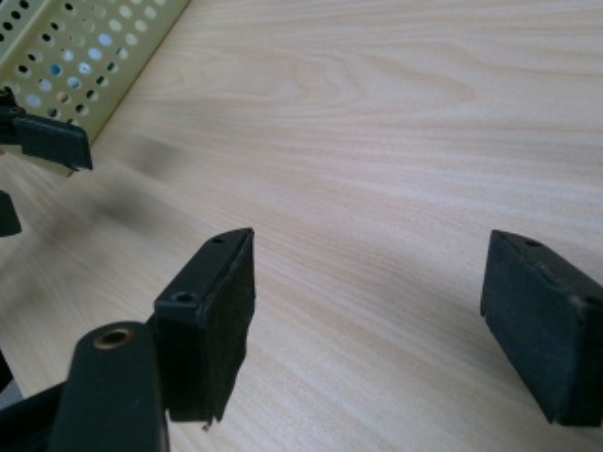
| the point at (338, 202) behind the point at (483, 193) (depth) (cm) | 4 |
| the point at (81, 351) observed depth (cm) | 6 |
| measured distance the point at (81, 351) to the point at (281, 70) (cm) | 22 |
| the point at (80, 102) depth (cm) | 36 |
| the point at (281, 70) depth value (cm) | 25 |
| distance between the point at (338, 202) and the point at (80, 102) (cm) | 29 |
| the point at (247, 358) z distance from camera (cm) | 17 |
